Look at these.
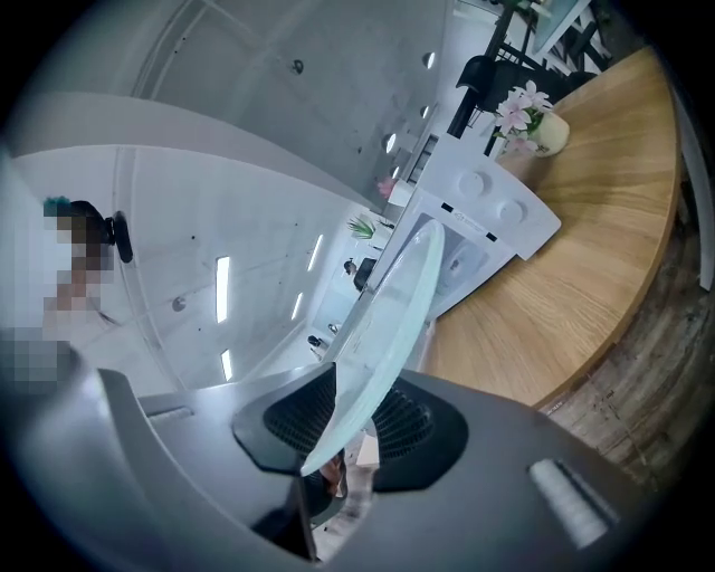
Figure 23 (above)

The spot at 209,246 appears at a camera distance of 2.05 m.
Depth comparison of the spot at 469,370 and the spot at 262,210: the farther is the spot at 262,210.
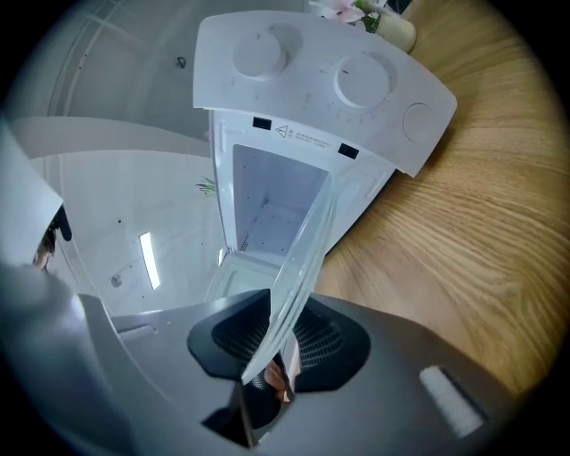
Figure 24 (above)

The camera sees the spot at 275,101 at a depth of 0.09 m.
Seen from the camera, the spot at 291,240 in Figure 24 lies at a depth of 0.45 m.
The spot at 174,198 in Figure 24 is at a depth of 2.33 m.
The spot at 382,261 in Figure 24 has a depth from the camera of 0.14 m.
